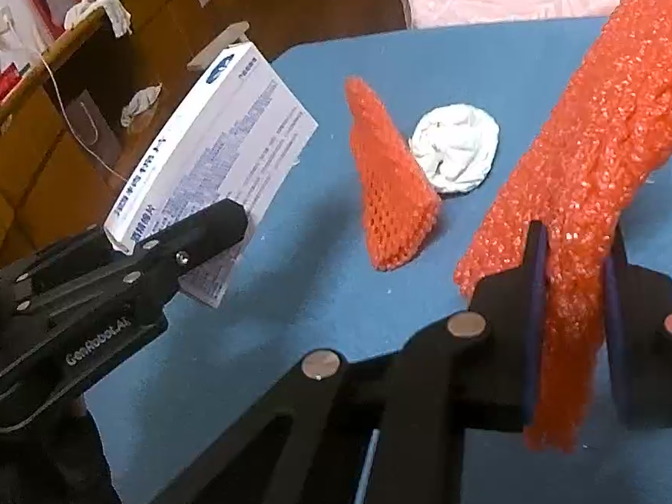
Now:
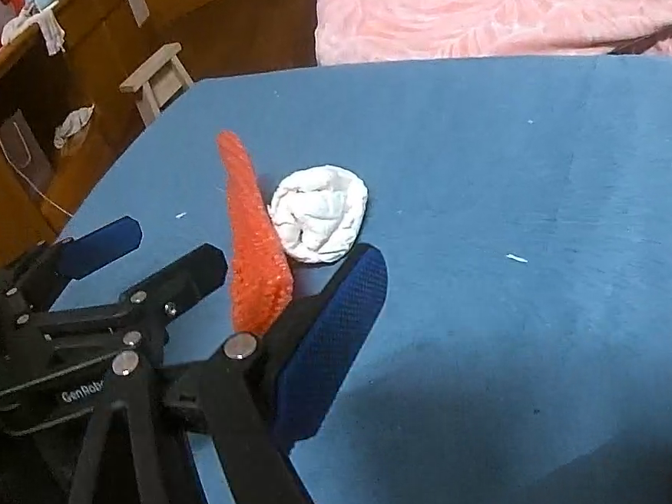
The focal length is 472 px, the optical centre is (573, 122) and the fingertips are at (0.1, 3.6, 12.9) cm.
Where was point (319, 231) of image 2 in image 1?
[459, 161]
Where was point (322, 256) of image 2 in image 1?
[459, 186]
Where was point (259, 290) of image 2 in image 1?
[404, 214]
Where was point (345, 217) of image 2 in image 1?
[481, 150]
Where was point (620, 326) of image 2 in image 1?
out of view
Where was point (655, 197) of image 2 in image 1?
out of view
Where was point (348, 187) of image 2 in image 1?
[481, 123]
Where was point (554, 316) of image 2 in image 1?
out of view
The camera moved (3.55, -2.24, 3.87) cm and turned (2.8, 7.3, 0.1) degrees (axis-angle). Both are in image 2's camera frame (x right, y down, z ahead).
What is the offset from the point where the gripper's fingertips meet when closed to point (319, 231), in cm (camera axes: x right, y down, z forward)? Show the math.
Same point in image 1: (459, 161)
Lens distortion: too large to triangulate
Depth by eye ≈ 22.2 cm
Right of the camera ≈ -13.6 cm
Down from the camera ≈ 5.8 cm
Offset = (right, down, depth) - fingertips = (-13.6, 5.8, 22.2) - (0.1, 3.6, 12.9) = (-13.7, 2.2, 9.3) cm
Between the fingers? no
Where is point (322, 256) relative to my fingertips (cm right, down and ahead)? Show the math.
Same point in image 1: (459, 186)
Lens distortion: too large to triangulate
Depth by eye ≈ 22.7 cm
Right of the camera ≈ -13.8 cm
Down from the camera ≈ 7.4 cm
Offset = (right, down, depth) - fingertips = (-13.8, 7.4, 22.7) - (0.1, 3.6, 12.9) = (-13.9, 3.8, 9.8) cm
Between the fingers? no
